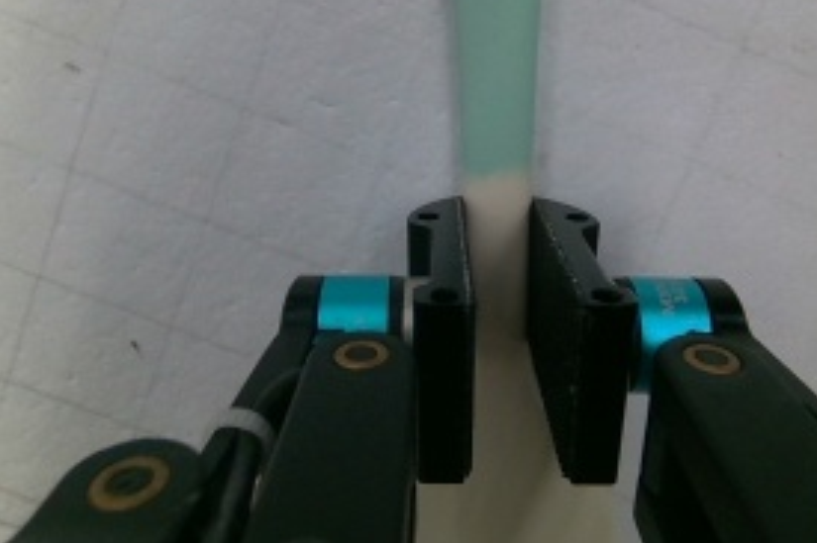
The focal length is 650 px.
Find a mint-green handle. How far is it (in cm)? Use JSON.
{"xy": [488, 37], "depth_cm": 10.2}
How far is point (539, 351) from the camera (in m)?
0.087
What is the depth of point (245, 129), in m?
0.105
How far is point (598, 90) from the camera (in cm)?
10.4
